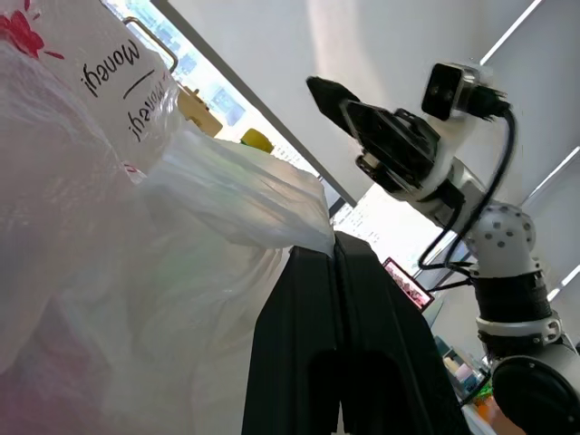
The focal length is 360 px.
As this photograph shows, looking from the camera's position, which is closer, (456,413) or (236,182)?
(456,413)

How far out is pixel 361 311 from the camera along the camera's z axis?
6.5cm

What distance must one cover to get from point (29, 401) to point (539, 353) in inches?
13.40

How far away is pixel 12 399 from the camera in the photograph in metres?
0.117

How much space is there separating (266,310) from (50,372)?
3.85 inches

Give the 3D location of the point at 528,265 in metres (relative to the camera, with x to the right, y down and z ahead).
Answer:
(0.196, 0.039, 0.294)

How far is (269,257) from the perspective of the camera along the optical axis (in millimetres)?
126

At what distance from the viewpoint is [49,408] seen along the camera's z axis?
0.120 meters

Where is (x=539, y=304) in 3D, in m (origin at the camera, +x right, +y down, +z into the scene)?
(0.205, 0.071, 0.294)

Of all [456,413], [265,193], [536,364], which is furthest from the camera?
[536,364]

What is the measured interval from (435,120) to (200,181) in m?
0.216

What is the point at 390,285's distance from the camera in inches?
2.83

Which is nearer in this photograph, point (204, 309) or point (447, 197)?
point (204, 309)

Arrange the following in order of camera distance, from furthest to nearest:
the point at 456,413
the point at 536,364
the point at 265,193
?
the point at 536,364 → the point at 265,193 → the point at 456,413

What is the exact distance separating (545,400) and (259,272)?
10.91 inches

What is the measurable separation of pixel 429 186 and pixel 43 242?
24.9 cm

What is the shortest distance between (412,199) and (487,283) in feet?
0.342

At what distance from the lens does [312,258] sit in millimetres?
80

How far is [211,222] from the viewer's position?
10.9cm

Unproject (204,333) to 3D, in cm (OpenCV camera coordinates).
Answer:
(-2.8, 3.7, 11.4)

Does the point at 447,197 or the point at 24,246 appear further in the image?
the point at 447,197

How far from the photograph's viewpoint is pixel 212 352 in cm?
11.5

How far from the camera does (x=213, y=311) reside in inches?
4.59
